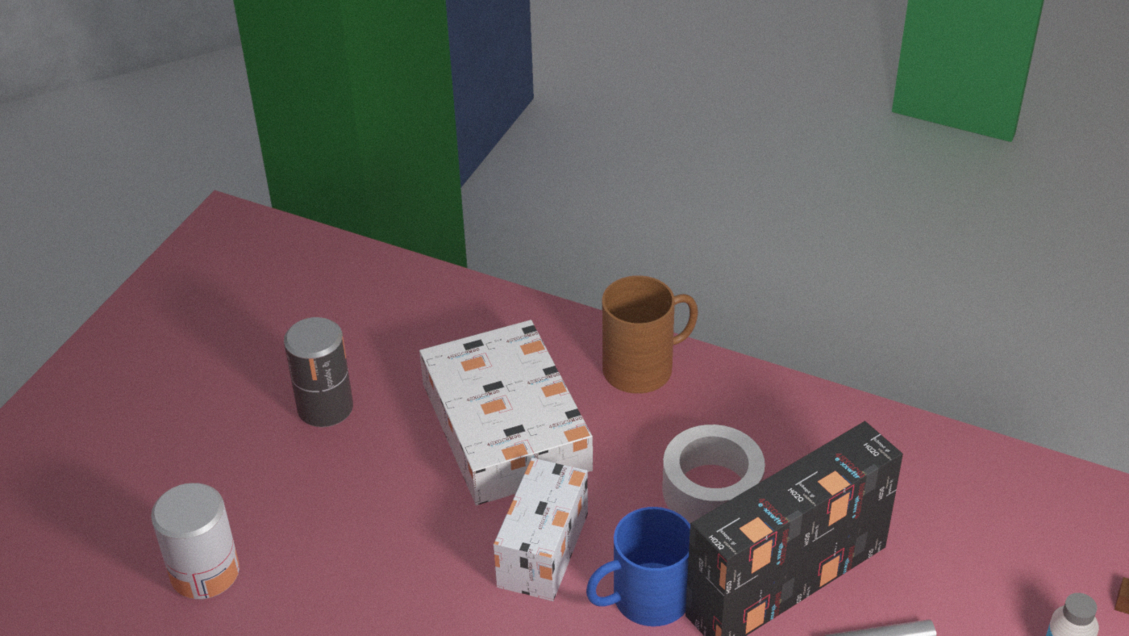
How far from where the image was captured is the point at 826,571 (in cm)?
170.3

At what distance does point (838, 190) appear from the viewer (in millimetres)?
3536

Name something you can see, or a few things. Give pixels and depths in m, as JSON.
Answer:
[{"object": "can", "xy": [195, 541], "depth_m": 1.656}]

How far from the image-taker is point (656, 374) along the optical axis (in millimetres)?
1916

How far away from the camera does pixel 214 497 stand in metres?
1.683

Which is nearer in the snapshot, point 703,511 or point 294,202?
point 703,511

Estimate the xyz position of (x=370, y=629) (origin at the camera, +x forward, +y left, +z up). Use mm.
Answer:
(1693, 202, -323)

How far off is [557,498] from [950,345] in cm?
165.9

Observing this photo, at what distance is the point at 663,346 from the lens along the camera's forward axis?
6.204 ft

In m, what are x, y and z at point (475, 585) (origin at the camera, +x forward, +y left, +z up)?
(1.731, 0.095, -0.284)

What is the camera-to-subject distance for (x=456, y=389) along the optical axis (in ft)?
6.097

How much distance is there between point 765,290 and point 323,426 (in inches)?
62.49

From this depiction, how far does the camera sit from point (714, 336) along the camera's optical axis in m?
3.218

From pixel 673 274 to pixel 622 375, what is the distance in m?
1.453

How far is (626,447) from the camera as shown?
6.130 ft

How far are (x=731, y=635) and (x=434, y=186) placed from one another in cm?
152.1

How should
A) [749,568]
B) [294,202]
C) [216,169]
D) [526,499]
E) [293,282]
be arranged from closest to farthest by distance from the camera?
[749,568] → [526,499] → [293,282] → [294,202] → [216,169]

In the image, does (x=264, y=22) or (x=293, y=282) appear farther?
(x=264, y=22)
